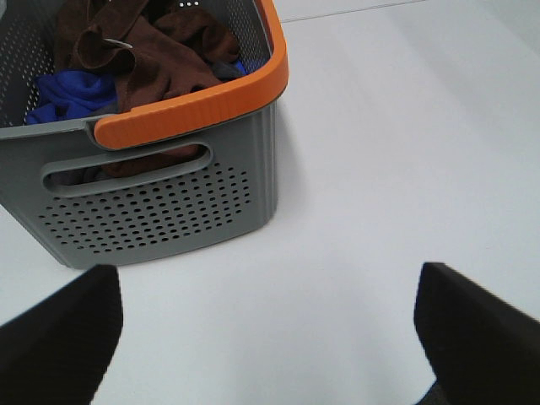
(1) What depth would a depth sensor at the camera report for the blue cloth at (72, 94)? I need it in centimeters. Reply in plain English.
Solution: Maybe 45.5 cm.
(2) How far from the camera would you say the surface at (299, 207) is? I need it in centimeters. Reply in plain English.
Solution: 45.4 cm, roughly.
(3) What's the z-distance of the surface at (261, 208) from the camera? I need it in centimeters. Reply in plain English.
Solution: Depth: 40.7 cm.
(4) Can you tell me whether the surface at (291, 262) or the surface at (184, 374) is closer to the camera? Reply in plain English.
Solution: Looks like the surface at (184, 374).
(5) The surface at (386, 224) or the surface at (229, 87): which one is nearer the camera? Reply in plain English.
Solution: The surface at (229, 87) is closer.
